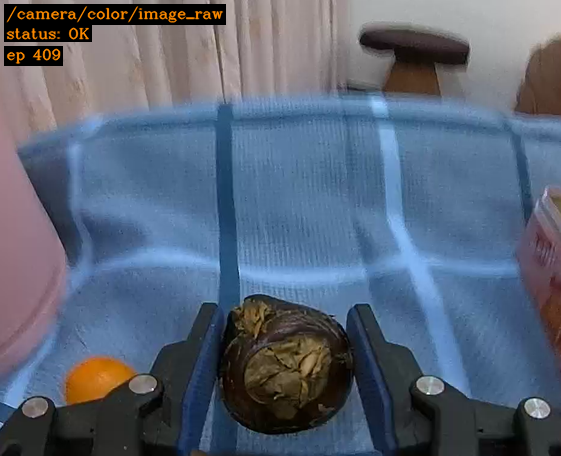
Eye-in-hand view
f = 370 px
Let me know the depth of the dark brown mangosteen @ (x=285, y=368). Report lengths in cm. The distance from the camera to the dark brown mangosteen @ (x=285, y=368) is 9.7 centimeters.
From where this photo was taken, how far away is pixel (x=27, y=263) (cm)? Looking through the camera, pixel (x=27, y=263) is about 16.4 centimeters away.
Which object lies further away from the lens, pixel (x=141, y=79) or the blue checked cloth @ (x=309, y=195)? Of pixel (x=141, y=79) and the blue checked cloth @ (x=309, y=195), the one farther from the camera is pixel (x=141, y=79).
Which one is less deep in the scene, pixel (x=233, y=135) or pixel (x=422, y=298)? Pixel (x=233, y=135) and pixel (x=422, y=298) differ in depth, and the closer of them is pixel (x=422, y=298).
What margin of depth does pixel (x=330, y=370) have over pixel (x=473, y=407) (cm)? Depth-wise, pixel (x=330, y=370) exceeds pixel (x=473, y=407) by 3.2 centimeters.
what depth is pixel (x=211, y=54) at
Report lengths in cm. The distance between the camera and pixel (x=211, y=54) comes out to 116.8 centimeters.
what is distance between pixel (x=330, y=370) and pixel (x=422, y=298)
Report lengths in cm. From pixel (x=330, y=370) to pixel (x=422, y=298) it is 9.9 centimeters.
